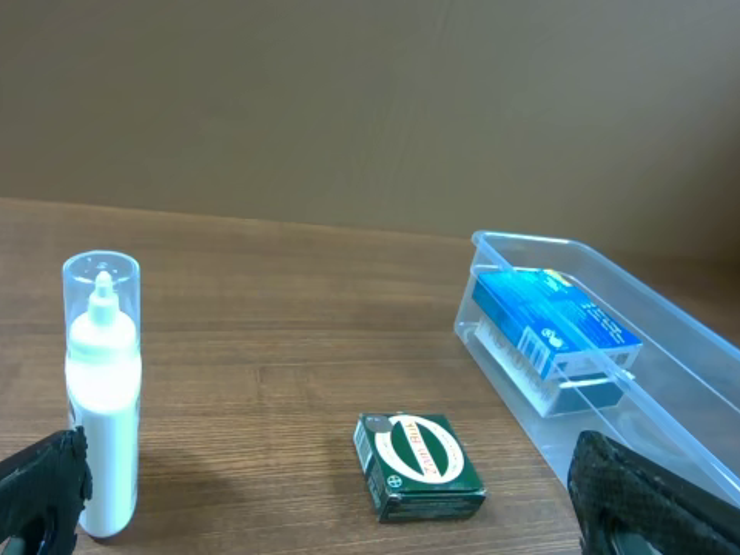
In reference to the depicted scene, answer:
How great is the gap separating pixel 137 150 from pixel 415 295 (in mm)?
343

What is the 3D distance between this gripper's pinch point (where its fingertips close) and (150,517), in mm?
213

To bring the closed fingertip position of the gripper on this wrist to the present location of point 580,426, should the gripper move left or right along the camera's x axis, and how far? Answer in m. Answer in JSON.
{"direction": "right", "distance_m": 0.149}

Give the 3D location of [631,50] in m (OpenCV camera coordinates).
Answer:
(0.319, -0.278, 0.633)

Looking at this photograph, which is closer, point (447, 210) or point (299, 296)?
point (299, 296)

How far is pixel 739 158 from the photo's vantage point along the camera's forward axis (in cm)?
77.9

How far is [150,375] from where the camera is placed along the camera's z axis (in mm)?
342

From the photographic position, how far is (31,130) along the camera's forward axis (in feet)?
1.615

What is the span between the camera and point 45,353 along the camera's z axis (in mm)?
335

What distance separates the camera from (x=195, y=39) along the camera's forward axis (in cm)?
49.3

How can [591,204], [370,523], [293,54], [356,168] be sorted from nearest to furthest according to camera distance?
[370,523] → [293,54] → [356,168] → [591,204]

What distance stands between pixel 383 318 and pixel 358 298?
0.039 meters

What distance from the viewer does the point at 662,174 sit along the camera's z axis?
2.487 ft

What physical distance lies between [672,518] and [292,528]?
0.788 feet

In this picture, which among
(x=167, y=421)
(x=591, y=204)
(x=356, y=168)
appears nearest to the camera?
(x=167, y=421)

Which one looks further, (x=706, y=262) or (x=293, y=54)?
(x=706, y=262)

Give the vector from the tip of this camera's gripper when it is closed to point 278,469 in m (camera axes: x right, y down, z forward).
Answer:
(-0.048, 0.084, 0.207)

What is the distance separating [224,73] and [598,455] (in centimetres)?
53.1

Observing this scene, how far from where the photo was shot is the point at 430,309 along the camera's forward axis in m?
0.524

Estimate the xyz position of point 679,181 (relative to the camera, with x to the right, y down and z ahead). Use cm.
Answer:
(45.7, -14.3, 77.3)

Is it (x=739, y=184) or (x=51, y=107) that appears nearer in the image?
(x=51, y=107)

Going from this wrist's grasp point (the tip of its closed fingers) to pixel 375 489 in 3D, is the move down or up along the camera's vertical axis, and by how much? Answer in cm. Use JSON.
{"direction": "down", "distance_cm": 9.1}

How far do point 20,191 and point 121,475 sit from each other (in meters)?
0.442

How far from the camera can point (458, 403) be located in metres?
0.401

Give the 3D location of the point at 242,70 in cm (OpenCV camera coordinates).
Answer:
(-13.5, -22.0, 52.1)

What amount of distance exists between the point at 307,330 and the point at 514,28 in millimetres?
419

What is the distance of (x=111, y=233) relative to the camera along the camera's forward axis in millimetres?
504
